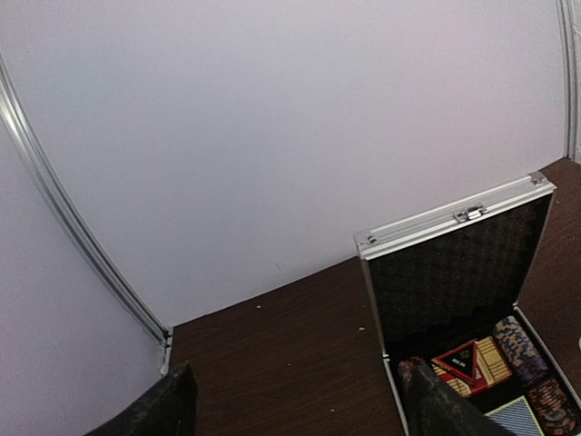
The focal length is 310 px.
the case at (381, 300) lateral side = right
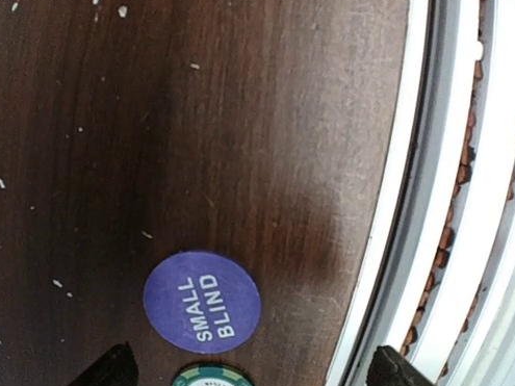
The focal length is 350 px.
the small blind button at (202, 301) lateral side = left
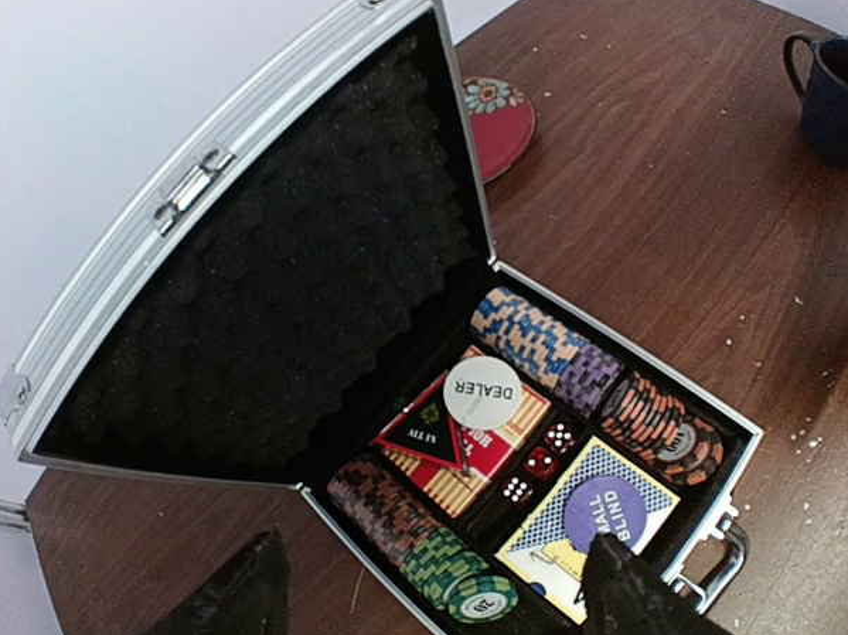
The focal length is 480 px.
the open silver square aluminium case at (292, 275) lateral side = left
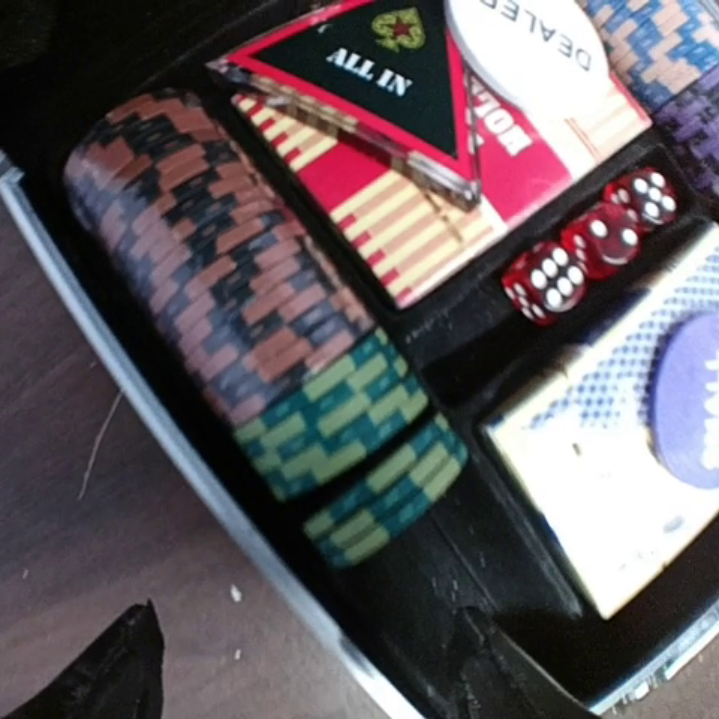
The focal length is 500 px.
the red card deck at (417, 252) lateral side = right
